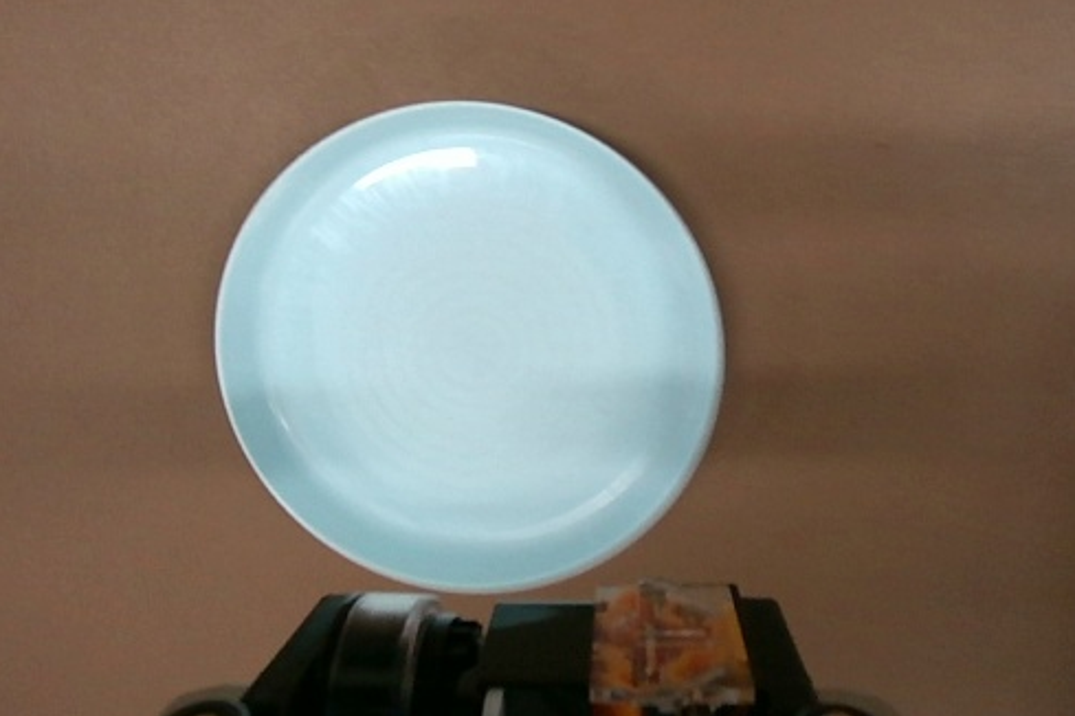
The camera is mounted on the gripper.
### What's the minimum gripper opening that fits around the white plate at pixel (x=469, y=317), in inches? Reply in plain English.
Something like 7.3 inches.

